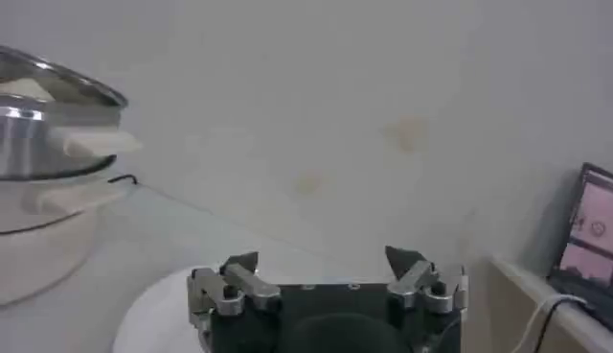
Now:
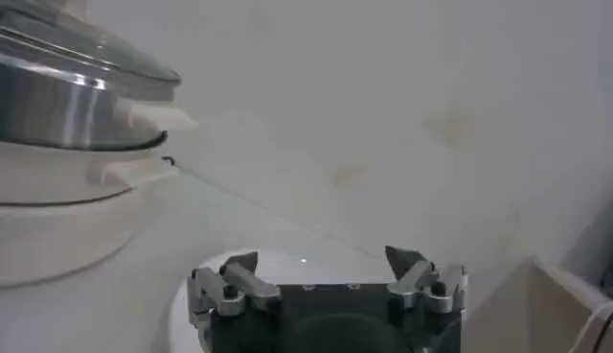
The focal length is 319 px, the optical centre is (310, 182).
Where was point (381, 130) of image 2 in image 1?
[339, 141]
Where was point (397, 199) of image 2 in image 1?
[358, 206]
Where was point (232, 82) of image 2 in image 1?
[191, 99]
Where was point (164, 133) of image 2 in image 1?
[112, 157]
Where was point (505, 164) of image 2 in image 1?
[457, 169]
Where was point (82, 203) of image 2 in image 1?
[23, 232]
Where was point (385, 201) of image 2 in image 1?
[347, 209]
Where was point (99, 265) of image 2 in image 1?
[47, 291]
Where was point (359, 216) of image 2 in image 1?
[323, 225]
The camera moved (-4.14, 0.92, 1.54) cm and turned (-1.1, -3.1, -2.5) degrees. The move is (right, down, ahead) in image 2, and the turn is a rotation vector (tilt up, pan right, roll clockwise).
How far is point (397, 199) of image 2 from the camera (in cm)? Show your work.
In image 1: (358, 206)
Lens distortion: small
With the camera's turn undone = (358, 206) rotated by (1.1, 3.1, 2.5) degrees = (375, 203)
Disparity in x = 375 - 397 = -22 px
Pixels from centre = 375 - 310 = 65 px
Depth = (focal length * move right - pixels from centre * move ahead) / disparity = (319 * (-4.14) - 65 * 1.54) / (-22) = (-1320.66 - 100.1) / (-22) = -1420.76 / (-22) = 64.6 cm
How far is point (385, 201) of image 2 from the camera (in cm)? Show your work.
In image 1: (347, 209)
Lens distortion: small
With the camera's turn undone = (347, 209) rotated by (1.1, 3.1, 2.5) degrees = (363, 205)
Disparity in x = 363 - 385 = -22 px
Pixels from centre = 363 - 310 = 53 px
Depth = (focal length * move right - pixels from centre * move ahead) / disparity = (319 * (-4.14) - 53 * 1.54) / (-22) = (-1320.66 - 81.62) / (-22) = -1402.28 / (-22) = 63.7 cm
